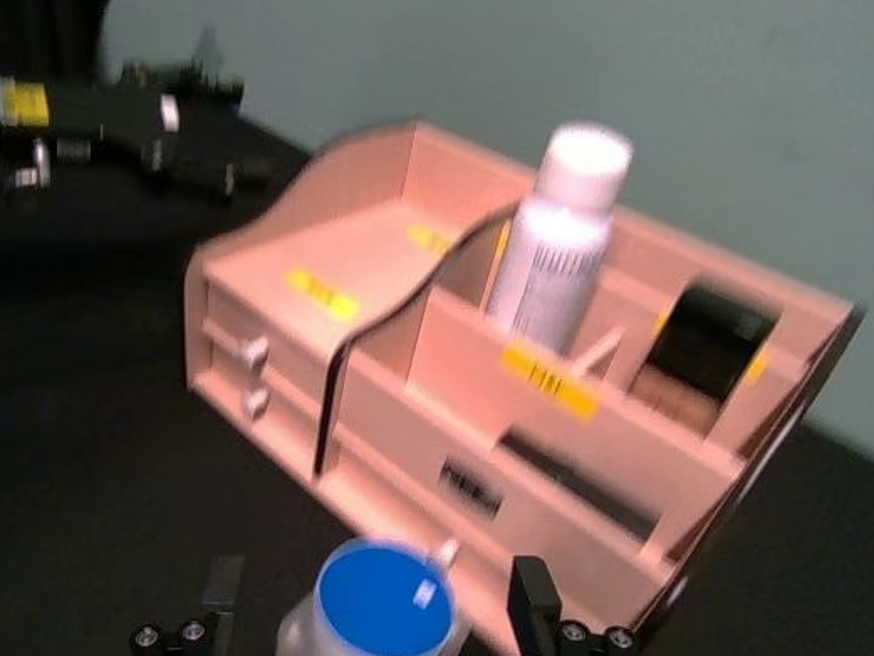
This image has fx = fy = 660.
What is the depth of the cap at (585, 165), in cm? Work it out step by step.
True size ~ 3.4 cm
Edge pixels: (545, 152), (623, 178)
Apparent size = sqrt((623 - 545)**2 + (178 - 152)**2) = 82 px
Depth = focal length * true size / apparent size = 660 * 3.4 / 82 = 27.4 cm
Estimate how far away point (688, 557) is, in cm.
22.8
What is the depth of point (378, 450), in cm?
31.7
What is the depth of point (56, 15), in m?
0.903
